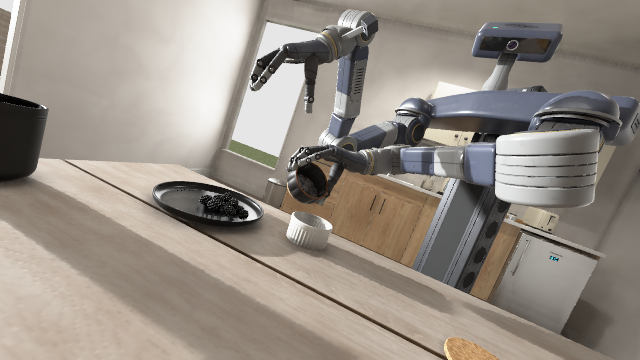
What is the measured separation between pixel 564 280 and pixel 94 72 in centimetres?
417.4

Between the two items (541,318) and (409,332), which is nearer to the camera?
(409,332)

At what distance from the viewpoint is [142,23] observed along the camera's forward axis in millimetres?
2043

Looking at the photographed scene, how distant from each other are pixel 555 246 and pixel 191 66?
3909 mm

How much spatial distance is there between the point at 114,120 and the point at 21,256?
8.328ft

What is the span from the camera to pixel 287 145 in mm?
3238

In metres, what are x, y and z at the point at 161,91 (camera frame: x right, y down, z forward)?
(-1.633, -0.912, 2.408)

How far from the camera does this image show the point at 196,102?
284.7 cm

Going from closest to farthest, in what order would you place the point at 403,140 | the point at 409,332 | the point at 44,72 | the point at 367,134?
the point at 409,332 → the point at 367,134 → the point at 403,140 → the point at 44,72

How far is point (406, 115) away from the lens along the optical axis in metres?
0.842

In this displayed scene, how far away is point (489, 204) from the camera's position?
701 millimetres

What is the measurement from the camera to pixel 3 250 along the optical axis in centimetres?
21.9

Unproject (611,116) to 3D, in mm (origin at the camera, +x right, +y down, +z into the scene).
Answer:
(522, -114, 419)

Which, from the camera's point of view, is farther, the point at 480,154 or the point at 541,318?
the point at 541,318

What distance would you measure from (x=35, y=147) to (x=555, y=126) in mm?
898

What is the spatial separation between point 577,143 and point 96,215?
23.26 inches

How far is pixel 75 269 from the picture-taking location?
8.93 inches

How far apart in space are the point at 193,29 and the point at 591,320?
484.7 cm

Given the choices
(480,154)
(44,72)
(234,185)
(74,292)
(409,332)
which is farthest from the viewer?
(234,185)

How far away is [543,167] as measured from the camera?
0.852ft

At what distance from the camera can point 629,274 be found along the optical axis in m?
2.021

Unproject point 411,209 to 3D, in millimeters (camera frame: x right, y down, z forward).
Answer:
(888, 286, 2269)

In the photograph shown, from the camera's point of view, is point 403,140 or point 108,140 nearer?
point 403,140
